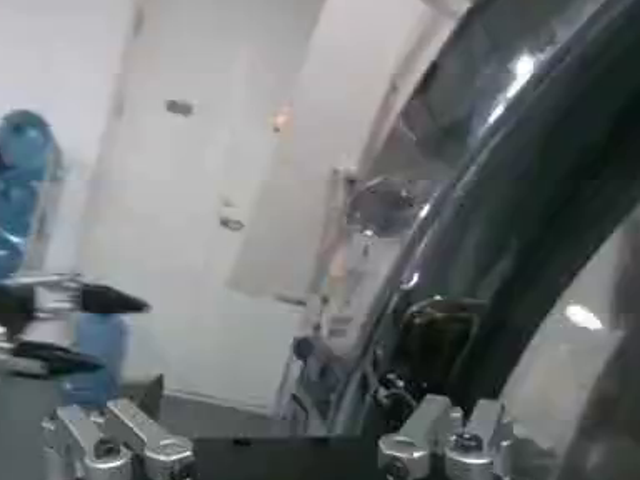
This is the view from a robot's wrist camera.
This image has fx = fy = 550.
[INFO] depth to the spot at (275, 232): 1455 millimetres
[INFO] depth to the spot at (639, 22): 192 millimetres
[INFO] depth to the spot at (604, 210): 209 millimetres
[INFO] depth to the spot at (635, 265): 215 millimetres
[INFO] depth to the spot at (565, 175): 201 millimetres
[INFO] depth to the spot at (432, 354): 209 millimetres
